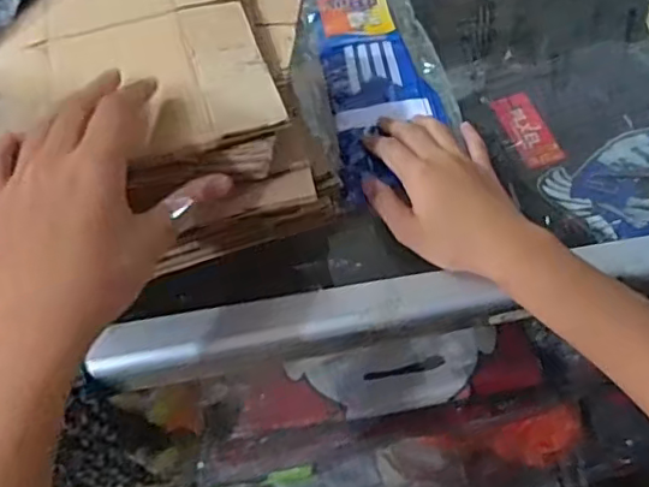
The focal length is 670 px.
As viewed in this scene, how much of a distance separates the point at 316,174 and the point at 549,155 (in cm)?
25.1

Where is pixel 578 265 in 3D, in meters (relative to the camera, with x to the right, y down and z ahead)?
(0.159, 0.014, 0.401)

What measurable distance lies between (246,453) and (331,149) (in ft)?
0.84

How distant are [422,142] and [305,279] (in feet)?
0.62

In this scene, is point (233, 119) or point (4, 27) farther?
point (4, 27)

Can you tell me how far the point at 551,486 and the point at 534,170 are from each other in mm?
579

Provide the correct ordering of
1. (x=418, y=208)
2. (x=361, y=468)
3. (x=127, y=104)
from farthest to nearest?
(x=361, y=468) > (x=418, y=208) > (x=127, y=104)

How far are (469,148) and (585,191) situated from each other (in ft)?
0.46

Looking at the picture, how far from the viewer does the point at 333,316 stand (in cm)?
44.0

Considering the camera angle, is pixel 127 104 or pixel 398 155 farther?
pixel 398 155

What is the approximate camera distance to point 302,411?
566 millimetres

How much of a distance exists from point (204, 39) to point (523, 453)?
51.0 centimetres

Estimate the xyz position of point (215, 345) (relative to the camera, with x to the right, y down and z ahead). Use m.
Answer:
(-0.060, 0.058, 0.442)

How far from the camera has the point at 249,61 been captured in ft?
1.40

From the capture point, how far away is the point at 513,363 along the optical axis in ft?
1.81

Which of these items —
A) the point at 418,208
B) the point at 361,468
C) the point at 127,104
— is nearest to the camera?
the point at 127,104

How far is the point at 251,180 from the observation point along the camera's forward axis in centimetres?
41.5

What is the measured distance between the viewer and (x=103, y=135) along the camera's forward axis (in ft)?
1.16

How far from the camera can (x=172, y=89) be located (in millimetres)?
417

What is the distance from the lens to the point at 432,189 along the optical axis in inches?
17.16

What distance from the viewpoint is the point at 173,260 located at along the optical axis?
461 mm

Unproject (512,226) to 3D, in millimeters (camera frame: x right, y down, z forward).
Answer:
(120, -10, 415)
